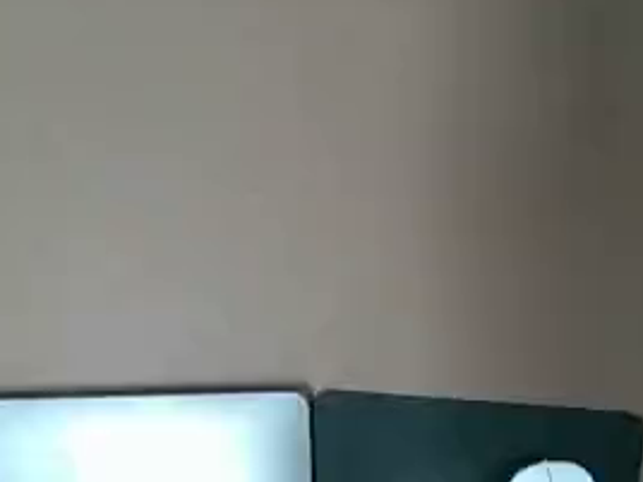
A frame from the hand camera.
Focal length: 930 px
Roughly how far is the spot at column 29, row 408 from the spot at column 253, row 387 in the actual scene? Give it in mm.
141

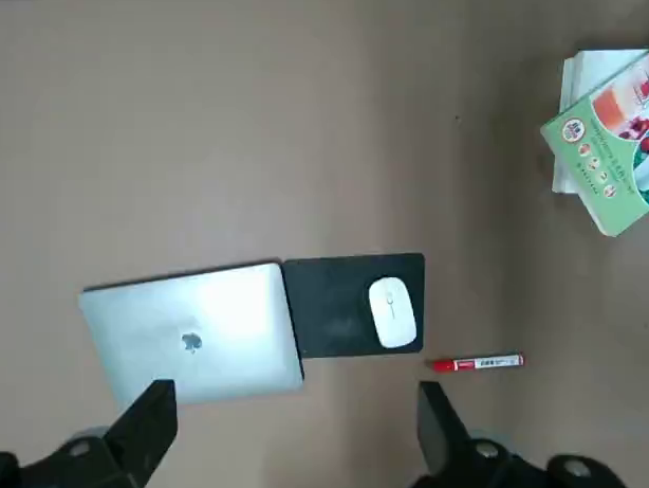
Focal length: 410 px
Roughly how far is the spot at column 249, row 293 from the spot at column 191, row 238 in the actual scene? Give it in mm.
115

